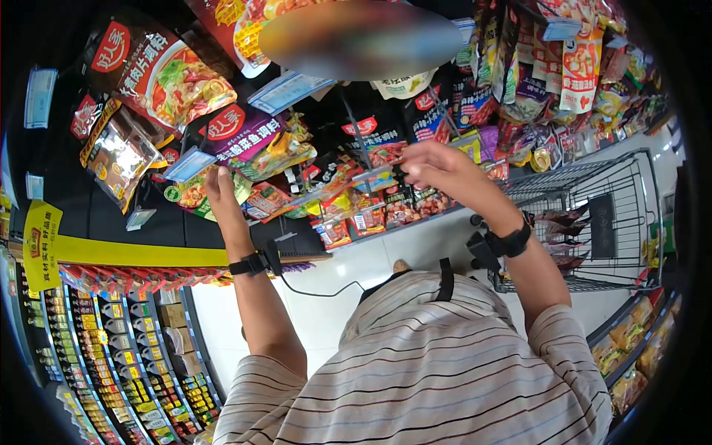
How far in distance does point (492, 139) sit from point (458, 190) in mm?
626

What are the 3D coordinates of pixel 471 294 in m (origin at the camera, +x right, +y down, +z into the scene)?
(0.229, 0.132, 0.344)

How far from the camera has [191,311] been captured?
1.94 meters

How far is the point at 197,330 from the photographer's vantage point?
1.87 meters

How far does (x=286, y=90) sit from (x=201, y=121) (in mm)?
226

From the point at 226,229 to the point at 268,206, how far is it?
13.75 inches

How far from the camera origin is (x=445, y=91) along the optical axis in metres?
0.50

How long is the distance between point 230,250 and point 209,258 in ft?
1.19

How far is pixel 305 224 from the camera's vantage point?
124.7cm

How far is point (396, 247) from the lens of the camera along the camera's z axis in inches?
51.92

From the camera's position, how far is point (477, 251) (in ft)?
0.96

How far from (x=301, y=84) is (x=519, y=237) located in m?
0.32

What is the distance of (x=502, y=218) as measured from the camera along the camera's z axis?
0.25 meters

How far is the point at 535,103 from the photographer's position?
1.523 ft

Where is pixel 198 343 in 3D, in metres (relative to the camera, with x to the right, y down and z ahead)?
(-1.549, 1.315, 1.825)

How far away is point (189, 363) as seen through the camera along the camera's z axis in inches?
62.11

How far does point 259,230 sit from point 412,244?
2.802 feet

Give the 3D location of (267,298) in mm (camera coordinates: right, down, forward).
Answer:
(-132, 135, 368)
